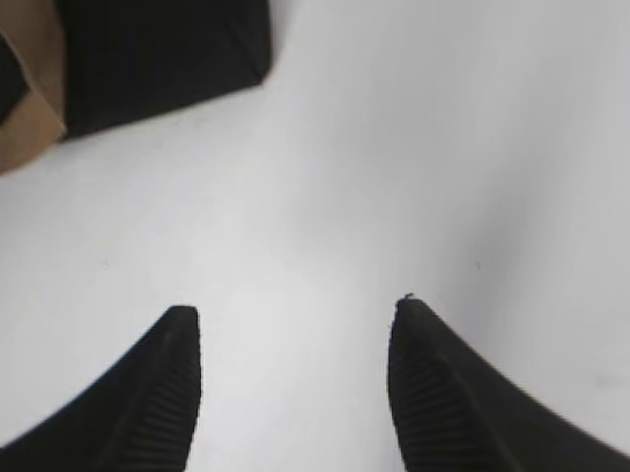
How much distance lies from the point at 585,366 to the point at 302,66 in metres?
0.238

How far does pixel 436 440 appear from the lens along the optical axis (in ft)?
0.296

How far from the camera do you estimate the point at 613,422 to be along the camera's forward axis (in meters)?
0.339

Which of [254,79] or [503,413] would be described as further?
[254,79]

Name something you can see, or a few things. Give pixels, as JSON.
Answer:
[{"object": "bag", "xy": [148, 43]}]

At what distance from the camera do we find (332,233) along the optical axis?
0.331m

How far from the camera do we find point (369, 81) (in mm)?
322

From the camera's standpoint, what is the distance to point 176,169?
0.334m

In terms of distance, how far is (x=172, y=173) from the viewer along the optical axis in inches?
13.14

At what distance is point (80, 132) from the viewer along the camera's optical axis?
322 mm

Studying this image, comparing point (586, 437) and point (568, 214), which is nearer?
point (586, 437)

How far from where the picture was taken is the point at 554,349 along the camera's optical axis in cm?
33.5

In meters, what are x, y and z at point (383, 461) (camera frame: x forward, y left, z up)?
(0.342, -0.040, -0.134)

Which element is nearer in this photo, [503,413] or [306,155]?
[503,413]

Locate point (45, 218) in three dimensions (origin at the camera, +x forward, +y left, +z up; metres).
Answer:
(0.337, 0.161, 0.010)

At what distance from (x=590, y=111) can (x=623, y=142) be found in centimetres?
2.6

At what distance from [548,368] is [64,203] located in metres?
0.302

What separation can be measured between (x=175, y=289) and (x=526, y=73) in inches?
9.27
